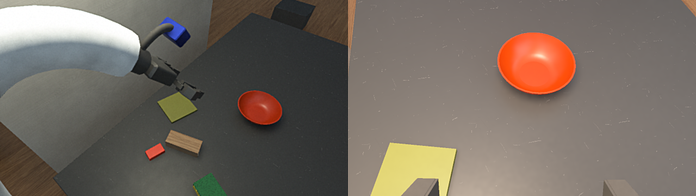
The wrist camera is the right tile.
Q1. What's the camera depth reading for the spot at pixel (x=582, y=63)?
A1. 21.6 in.

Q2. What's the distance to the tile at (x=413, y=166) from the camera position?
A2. 15.8 in.

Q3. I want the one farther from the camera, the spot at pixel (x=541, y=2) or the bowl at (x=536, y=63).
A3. The spot at pixel (x=541, y=2).

